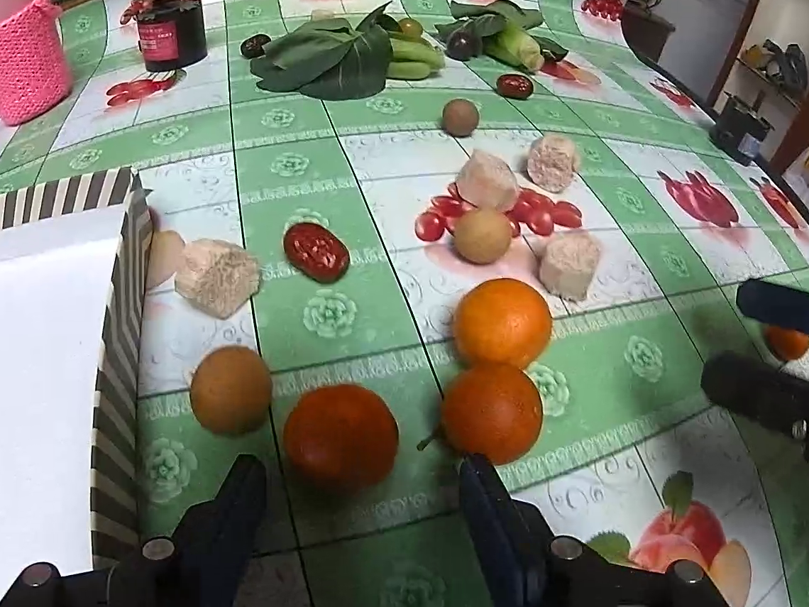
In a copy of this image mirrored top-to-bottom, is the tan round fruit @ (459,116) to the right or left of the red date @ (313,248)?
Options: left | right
right
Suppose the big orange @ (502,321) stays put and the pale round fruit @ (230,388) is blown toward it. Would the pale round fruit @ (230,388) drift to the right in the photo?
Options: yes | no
yes
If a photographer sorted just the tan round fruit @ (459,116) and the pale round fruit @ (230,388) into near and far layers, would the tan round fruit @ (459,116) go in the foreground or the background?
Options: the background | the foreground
the background
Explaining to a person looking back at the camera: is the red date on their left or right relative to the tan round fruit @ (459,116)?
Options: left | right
right
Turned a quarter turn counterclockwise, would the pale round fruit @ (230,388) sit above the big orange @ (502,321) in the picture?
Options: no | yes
no
